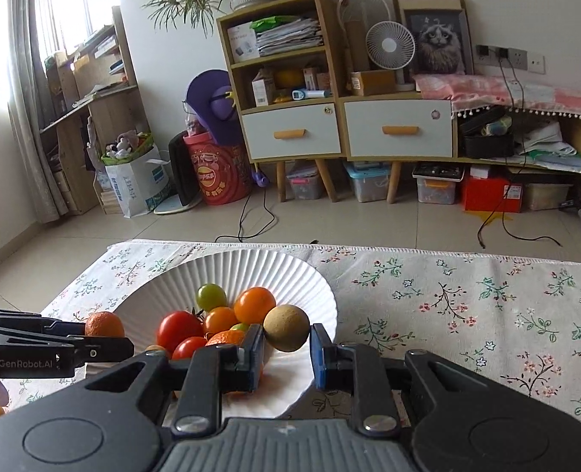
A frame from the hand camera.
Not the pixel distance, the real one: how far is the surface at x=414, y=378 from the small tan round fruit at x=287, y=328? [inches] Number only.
2.5
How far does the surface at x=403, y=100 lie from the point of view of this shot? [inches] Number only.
35.5
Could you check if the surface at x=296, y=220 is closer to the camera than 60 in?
yes
